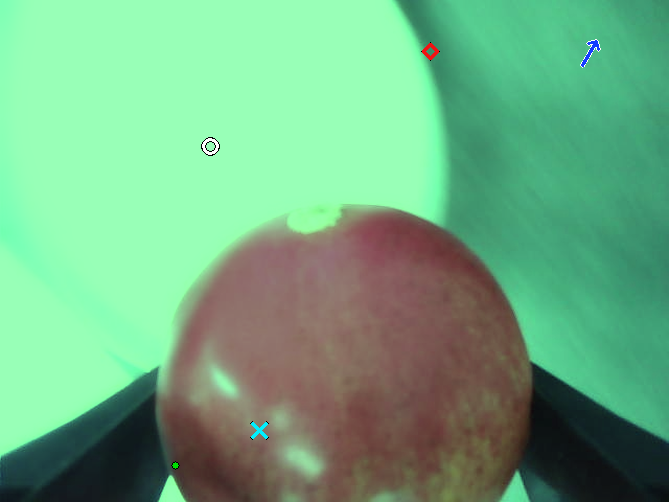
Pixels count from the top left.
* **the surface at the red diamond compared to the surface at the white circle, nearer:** surface at the red diamond
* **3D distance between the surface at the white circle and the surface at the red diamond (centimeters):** 10.4
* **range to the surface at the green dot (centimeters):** 8.4
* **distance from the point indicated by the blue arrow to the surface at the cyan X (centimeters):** 17.5
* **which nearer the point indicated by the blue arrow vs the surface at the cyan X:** surface at the cyan X
